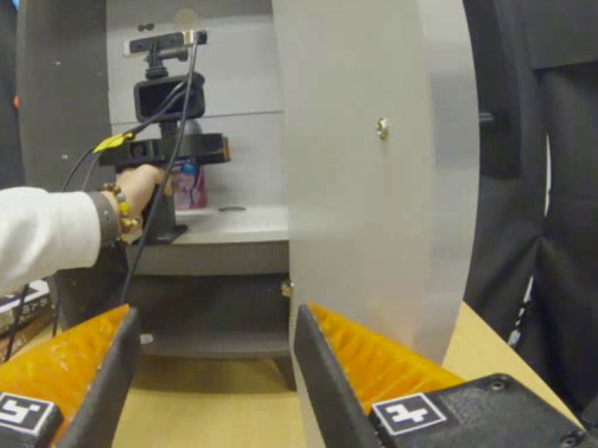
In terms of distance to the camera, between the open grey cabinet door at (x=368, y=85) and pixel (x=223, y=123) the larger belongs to pixel (x=223, y=123).
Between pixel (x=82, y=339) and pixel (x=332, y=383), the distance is 8.6 cm.
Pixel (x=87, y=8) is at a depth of 51.8 cm.
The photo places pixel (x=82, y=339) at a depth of 11.5 cm.
